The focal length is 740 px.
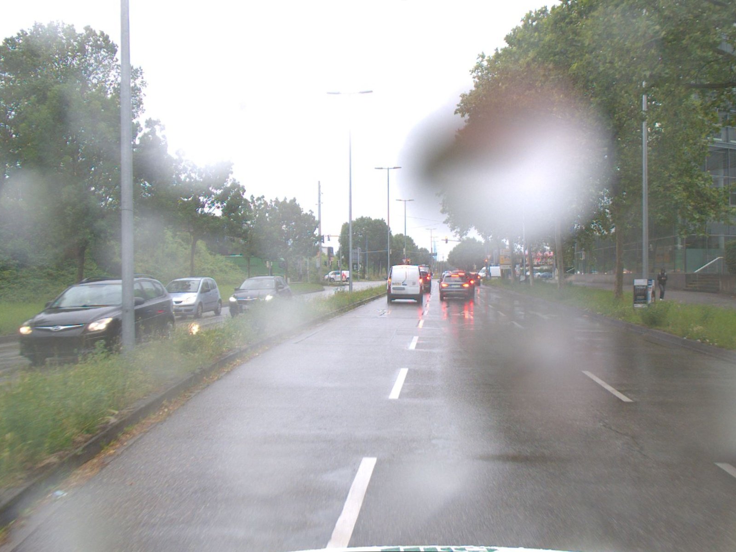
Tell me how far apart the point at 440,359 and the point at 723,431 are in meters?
6.37

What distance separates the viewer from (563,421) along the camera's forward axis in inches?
307

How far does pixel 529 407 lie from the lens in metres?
8.71

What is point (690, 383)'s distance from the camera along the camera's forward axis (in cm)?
1058

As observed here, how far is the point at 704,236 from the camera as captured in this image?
87.2 ft

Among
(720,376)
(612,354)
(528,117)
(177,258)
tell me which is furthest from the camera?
(177,258)

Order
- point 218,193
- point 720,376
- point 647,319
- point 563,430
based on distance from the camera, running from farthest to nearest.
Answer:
point 218,193, point 647,319, point 720,376, point 563,430

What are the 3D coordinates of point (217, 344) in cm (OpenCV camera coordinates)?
(-245, 107, 1226)

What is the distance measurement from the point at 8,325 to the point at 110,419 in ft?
54.3

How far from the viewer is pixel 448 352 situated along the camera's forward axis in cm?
1448

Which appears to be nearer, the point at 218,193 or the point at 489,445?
the point at 489,445

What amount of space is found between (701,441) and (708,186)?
2276cm

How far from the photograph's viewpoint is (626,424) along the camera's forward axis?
762cm

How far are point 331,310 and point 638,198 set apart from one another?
41.4 feet

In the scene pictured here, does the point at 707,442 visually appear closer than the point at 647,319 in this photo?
Yes

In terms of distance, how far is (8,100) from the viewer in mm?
37530

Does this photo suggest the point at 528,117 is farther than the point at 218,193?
No

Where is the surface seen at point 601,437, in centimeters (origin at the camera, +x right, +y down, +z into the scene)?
(225, 149, 707)

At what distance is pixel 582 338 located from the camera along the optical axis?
17.5 meters

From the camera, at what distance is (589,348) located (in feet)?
49.3

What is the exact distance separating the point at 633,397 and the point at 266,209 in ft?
181

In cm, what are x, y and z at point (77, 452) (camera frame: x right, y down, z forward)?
(-228, 133, 595)

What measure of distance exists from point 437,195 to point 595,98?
46579 millimetres
